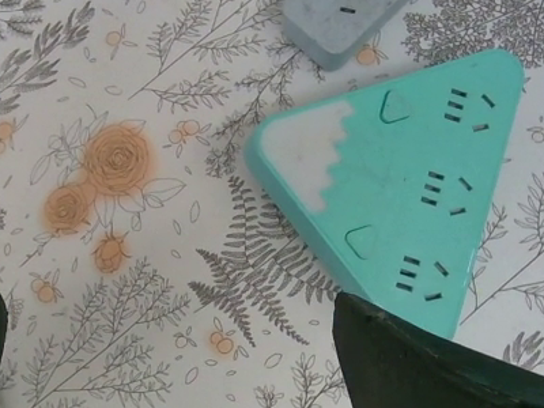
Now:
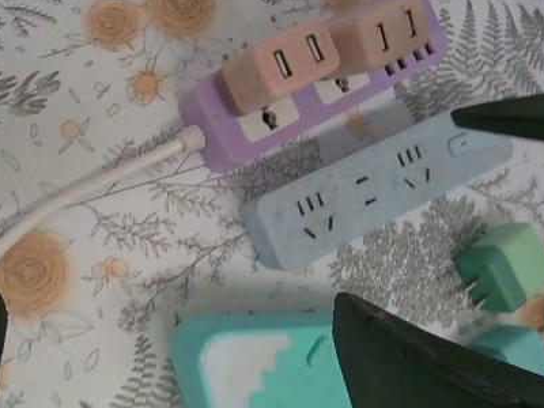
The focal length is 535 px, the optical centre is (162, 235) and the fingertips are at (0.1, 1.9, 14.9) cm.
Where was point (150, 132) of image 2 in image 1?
[177, 9]
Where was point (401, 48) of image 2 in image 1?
out of view
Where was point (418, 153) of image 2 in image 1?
out of view
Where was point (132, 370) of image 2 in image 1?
[234, 209]
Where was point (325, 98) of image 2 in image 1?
out of view
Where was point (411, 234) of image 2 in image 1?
out of view
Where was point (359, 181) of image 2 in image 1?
out of view
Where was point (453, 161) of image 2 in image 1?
out of view
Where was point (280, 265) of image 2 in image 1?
[330, 53]
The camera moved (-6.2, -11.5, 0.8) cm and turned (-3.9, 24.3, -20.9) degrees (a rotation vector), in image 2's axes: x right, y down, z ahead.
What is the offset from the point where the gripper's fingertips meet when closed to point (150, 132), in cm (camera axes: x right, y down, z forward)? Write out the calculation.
In image 1: (177, 9)
Lens distortion: small
Without the rotation = (177, 9) rotated by (3.9, -24.3, 20.9) degrees = (38, -68)
Disparity in y = -68 - 132 = -200 px
Pixels from centre = -68 - 235 = -303 px
Depth = (focal length × move down - pixels from centre × move ahead) / disparity = (535 × (-11.5) - (-303) × 0.8) / (-200) = (-6152.5 - (-242.4)) / (-200) = -5910.1 / (-200) = 29.6 cm
Right of the camera = (x - centre x) × depth / focal length = (150 - 162) × 29.6 / 535 = -0.7 cm
Down from the camera = (y - centre y) × depth / focal length = (132 - 235) × 29.6 / 535 = -5.7 cm
From the fingertips = (right, down, depth) - fingertips = (-0.7, -5.7, 29.6) - (0.1, 1.9, 14.9) = (-0.8, -7.6, 14.7) cm
Would closing now pinch that exact spot? no
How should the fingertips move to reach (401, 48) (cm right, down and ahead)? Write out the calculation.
In image 1: out of view, so can't triangulate
Depth by eye ≈ 24.6 cm
Right of the camera ≈ 11.2 cm
Down from the camera ≈ -8.7 cm
From the fingertips = (right, down, depth) - fingertips = (11.2, -8.7, 24.6) - (0.1, 1.9, 14.9) = (11.1, -10.6, 9.7) cm
Would closing now pinch that exact spot? no
